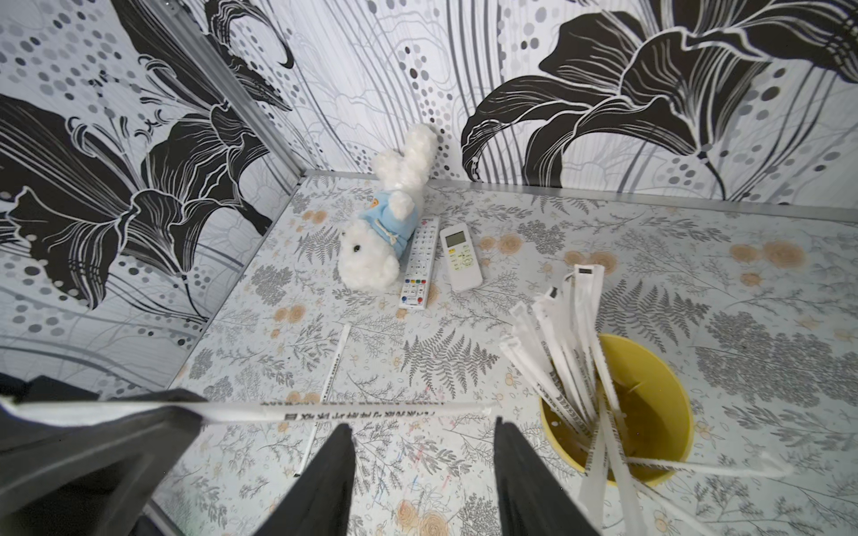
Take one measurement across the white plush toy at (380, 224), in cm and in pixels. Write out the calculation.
Physical size: about 29.6 cm
Endpoints: (358, 289), (415, 125)
Apparent size = sqrt((415 - 358)^2 + (289 - 125)^2) = 174 px
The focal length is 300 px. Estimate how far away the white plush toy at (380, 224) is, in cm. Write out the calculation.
Distance from the camera = focal length * physical size / apparent size = 300 * 29.6 / 174 = 51.0 cm
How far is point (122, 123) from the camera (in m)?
0.553
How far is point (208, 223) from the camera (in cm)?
71.6
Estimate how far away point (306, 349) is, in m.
0.567
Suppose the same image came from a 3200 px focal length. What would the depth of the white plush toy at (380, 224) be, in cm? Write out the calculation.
Distance from the camera = focal length * physical size / apparent size = 3200 * 29.6 / 174 = 544.4 cm
